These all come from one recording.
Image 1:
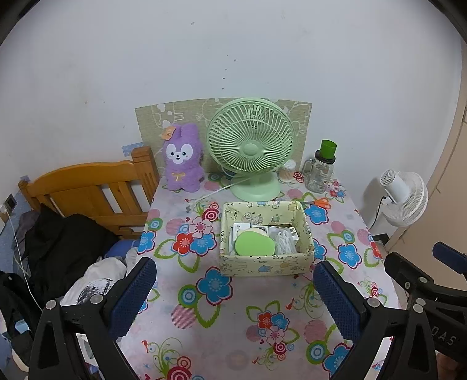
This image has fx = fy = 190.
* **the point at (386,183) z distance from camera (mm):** 637
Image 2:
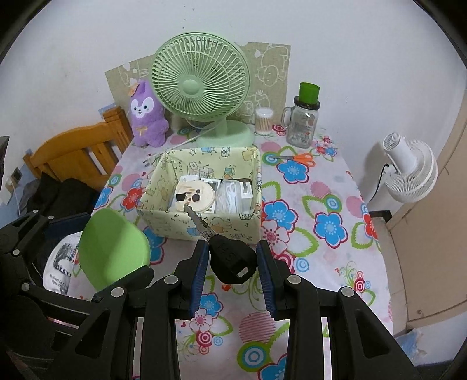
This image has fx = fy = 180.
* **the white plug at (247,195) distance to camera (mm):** 326
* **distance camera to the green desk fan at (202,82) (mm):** 280
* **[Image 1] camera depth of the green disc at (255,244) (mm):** 424
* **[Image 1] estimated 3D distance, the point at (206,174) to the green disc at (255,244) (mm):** 388
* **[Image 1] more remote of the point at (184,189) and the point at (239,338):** point at (184,189)
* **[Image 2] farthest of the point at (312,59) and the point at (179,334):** point at (312,59)
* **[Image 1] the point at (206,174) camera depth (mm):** 726
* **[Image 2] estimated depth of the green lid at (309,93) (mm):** 357
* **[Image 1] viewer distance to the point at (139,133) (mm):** 598
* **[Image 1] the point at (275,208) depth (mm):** 467
